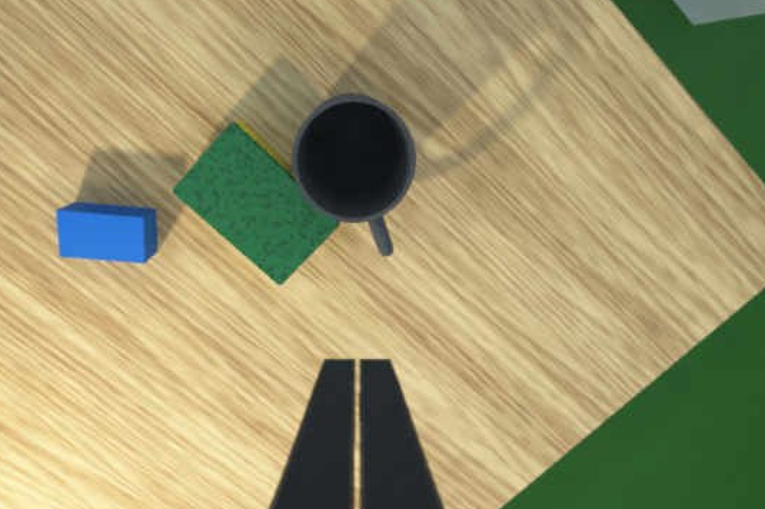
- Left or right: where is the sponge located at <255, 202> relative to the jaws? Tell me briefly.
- It's left for the sponge located at <255, 202>.
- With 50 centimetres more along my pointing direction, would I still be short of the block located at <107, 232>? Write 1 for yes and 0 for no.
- 0
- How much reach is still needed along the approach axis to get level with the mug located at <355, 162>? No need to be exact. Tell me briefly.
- The mug located at <355, 162>: 33 centimetres.
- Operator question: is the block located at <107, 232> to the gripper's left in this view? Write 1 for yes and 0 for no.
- 1
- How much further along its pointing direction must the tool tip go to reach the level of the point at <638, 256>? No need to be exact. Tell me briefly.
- Roughly 35 centimetres ahead of the tips.
